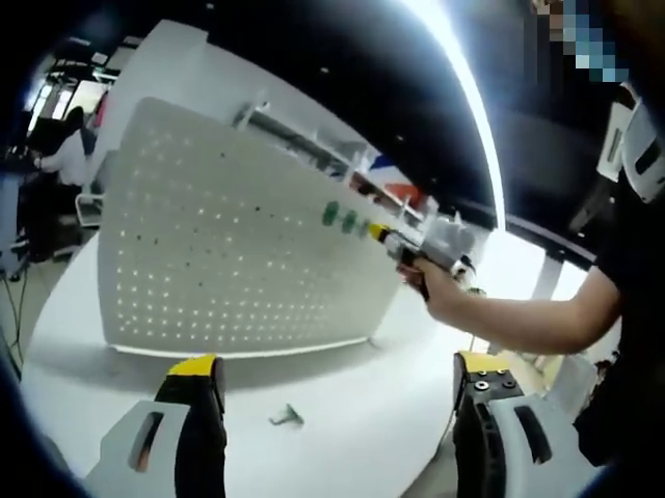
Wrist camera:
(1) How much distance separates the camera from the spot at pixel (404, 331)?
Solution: 85.4 centimetres.
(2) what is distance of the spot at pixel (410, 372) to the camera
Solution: 54.8 centimetres.
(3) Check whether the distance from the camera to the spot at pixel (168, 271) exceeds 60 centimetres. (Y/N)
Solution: N.
